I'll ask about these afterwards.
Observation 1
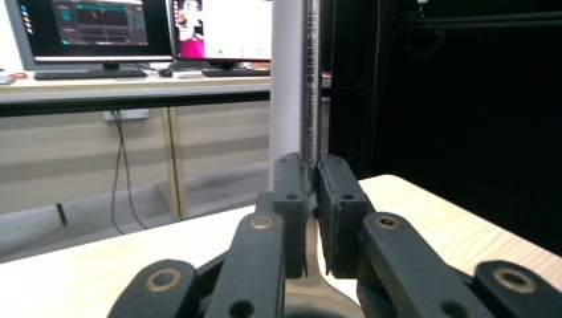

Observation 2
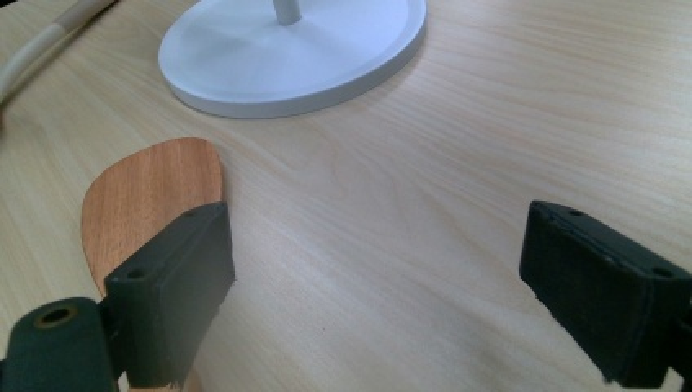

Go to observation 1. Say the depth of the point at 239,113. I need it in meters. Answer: 1.51
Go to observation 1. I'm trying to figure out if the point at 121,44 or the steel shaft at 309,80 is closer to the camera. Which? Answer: steel shaft at 309,80
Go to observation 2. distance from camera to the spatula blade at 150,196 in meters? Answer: 0.18
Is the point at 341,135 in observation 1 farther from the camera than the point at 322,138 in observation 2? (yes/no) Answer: Yes
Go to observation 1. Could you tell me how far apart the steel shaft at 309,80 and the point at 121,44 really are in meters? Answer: 1.65
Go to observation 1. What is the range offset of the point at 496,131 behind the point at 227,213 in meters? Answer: 0.61
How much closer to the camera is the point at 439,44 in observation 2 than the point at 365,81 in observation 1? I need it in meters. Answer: 1.13
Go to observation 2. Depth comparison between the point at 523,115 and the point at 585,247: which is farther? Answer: point at 523,115
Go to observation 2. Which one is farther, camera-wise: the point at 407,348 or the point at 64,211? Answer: point at 64,211
